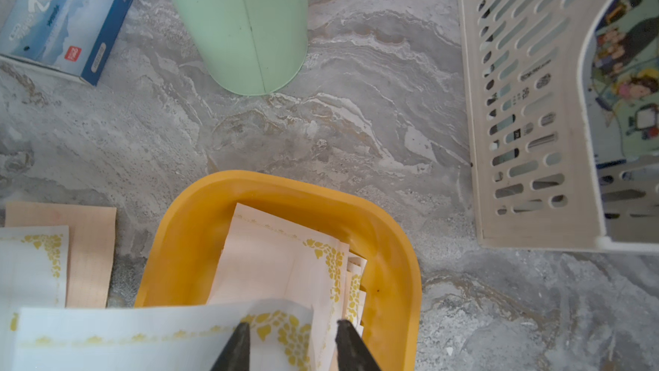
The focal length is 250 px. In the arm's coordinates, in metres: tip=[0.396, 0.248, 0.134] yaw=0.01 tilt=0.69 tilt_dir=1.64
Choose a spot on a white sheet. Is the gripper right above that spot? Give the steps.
White sheet: pixel (1, 271)
Where the gripper would land: (304, 291)
Error right in the image: about -0.269 m
Error up in the image: about 0.013 m
Image right, in the arm's axes = (cos(yaw), sin(yaw)) = (cos(0.01), sin(0.01)) = (1.000, 0.010)
Image up, in the arm's axes = (-sin(yaw), cos(yaw)) = (-0.010, 1.000)
Move = error right * image right + error up * image up = -0.269 * (1.000, 0.010) + 0.013 * (-0.010, 1.000) = (-0.269, 0.010) m
Goal = tip + move = (0.396, 0.248) + (-0.269, 0.010) = (0.127, 0.258) m
Length of the move = sqrt((-0.269)^2 + 0.010^2) = 0.269 m
Lined up (within 0.02 m)? 0.269 >= 0.02, so no
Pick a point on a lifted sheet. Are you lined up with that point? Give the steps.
Lifted sheet: pixel (146, 353)
Where the gripper would land: (304, 291)
Error right in the image: about -0.048 m
Error up in the image: about -0.001 m
Image right, in the arm's axes = (cos(yaw), sin(yaw)) = (cos(0.01), sin(0.01)) = (1.000, 0.010)
Image up, in the arm's axes = (-sin(yaw), cos(yaw)) = (-0.010, 1.000)
Move = error right * image right + error up * image up = -0.048 * (1.000, 0.010) + (-0.001) * (-0.010, 1.000) = (-0.048, -0.001) m
Goal = tip + move = (0.396, 0.248) + (-0.048, -0.001) = (0.348, 0.247) m
Length of the move = sqrt((-0.048)^2 + (-0.001)^2) = 0.048 m
Lined up (within 0.02 m)? 0.048 >= 0.02, so no
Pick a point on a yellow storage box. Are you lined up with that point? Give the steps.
Yellow storage box: pixel (201, 193)
Where the gripper would land: (304, 291)
Error right in the image: about -0.068 m
Error up in the image: about 0.066 m
Image right, in the arm's axes = (cos(yaw), sin(yaw)) = (cos(0.01), sin(0.01)) = (1.000, 0.010)
Image up, in the arm's axes = (-sin(yaw), cos(yaw)) = (-0.010, 1.000)
Move = error right * image right + error up * image up = -0.068 * (1.000, 0.010) + 0.066 * (-0.010, 1.000) = (-0.069, 0.065) m
Goal = tip + move = (0.396, 0.248) + (-0.069, 0.065) = (0.327, 0.313) m
Length of the move = sqrt((-0.069)^2 + 0.065^2) = 0.095 m
Lined up (within 0.02 m)? 0.095 >= 0.02, so no
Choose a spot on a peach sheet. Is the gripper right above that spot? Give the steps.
Peach sheet: pixel (89, 251)
Where the gripper would land: (304, 291)
Error right in the image: about -0.191 m
Error up in the image: about 0.030 m
Image right, in the arm's axes = (cos(yaw), sin(yaw)) = (cos(0.01), sin(0.01)) = (1.000, 0.010)
Image up, in the arm's axes = (-sin(yaw), cos(yaw)) = (-0.010, 1.000)
Move = error right * image right + error up * image up = -0.191 * (1.000, 0.010) + 0.030 * (-0.010, 1.000) = (-0.191, 0.028) m
Goal = tip + move = (0.396, 0.248) + (-0.191, 0.028) = (0.205, 0.276) m
Length of the move = sqrt((-0.191)^2 + 0.028^2) = 0.193 m
Lined up (within 0.02 m)? 0.193 >= 0.02, so no
